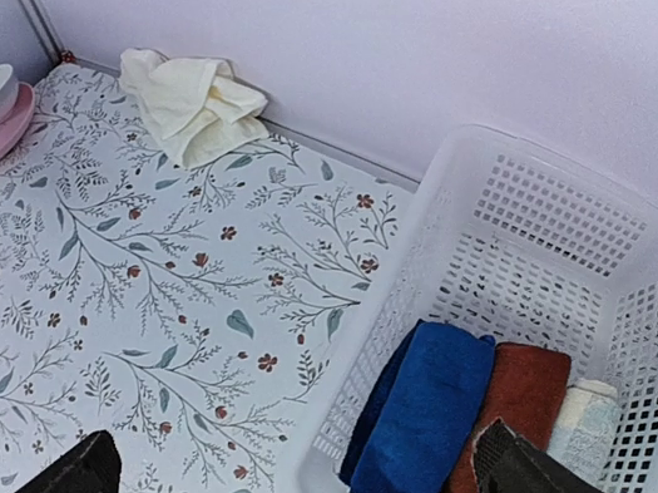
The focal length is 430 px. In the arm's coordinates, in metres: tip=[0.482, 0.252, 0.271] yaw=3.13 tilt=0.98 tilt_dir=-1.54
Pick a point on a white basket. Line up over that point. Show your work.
White basket: at (523, 247)
Where the gripper would land: (318, 465)
Offset right in the image: about 0.216 m
Offset up in the image: about 0.188 m
Image right, in the arm's axes = (cos(yaw), sin(yaw)) = (cos(3.13), sin(3.13)) = (-1.000, 0.012)
Image up, in the arm's axes = (-sin(yaw), cos(yaw)) = (-0.012, -1.000)
Move = offset right * image right + offset up * image up = 0.216 * (-1.000, 0.012) + 0.188 * (-0.012, -1.000) = (-0.218, -0.185) m
Target = tip + move = (0.482, 0.252) + (-0.218, -0.185) = (0.264, 0.067) m
Length of the move = sqrt((-0.218)^2 + (-0.185)^2) = 0.286 m
Already lined up (within 0.02 m)? 0.286 >= 0.02, so no
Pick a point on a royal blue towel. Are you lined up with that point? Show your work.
Royal blue towel: at (429, 392)
Where the gripper would land: (318, 465)
Offset right in the image: about 0.081 m
Offset up in the image: about 0.048 m
Image right, in the arm's axes = (cos(yaw), sin(yaw)) = (cos(3.13), sin(3.13)) = (-1.000, 0.012)
Image up, in the arm's axes = (-sin(yaw), cos(yaw)) = (-0.012, -1.000)
Move = offset right * image right + offset up * image up = 0.081 * (-1.000, 0.012) + 0.048 * (-0.012, -1.000) = (-0.082, -0.047) m
Target = tip + move = (0.482, 0.252) + (-0.082, -0.047) = (0.400, 0.205) m
Length of the move = sqrt((-0.082)^2 + (-0.047)^2) = 0.095 m
Lined up (within 0.02 m)? 0.095 >= 0.02, so no
